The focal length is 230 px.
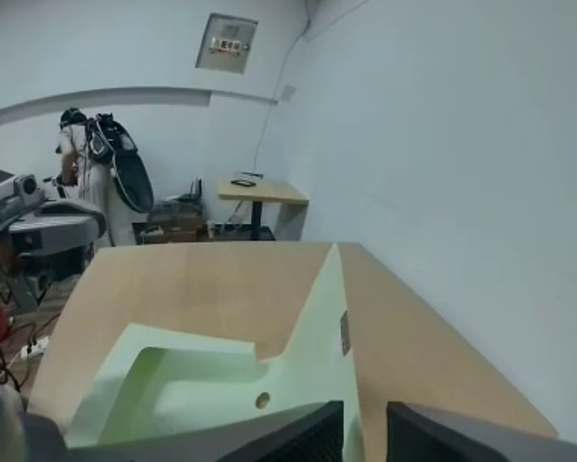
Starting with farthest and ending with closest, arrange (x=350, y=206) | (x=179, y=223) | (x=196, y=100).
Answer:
(x=179, y=223) > (x=196, y=100) > (x=350, y=206)

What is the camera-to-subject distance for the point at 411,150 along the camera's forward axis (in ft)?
2.599

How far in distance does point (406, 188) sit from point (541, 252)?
20.87 inches

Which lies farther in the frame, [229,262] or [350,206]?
[350,206]

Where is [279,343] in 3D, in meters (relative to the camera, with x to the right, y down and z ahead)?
(-0.029, 0.232, 0.455)

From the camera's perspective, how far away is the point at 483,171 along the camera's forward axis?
0.505m

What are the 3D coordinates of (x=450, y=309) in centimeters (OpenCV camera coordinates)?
(49.4, 23.0, 55.7)

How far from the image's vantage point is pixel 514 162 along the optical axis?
41.8 centimetres

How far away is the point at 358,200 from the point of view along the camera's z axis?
1.114 metres

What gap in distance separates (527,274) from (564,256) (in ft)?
0.336

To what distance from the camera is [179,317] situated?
501 mm

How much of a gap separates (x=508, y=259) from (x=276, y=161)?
241.3 centimetres

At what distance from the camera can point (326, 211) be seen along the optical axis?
1.435m

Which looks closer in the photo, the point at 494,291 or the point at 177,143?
the point at 494,291

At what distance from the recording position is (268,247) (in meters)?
0.859

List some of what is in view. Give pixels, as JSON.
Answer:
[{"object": "framed notice", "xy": [230, 43]}]

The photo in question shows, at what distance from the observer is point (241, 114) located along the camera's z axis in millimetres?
2413

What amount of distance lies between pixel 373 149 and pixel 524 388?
1.091 m
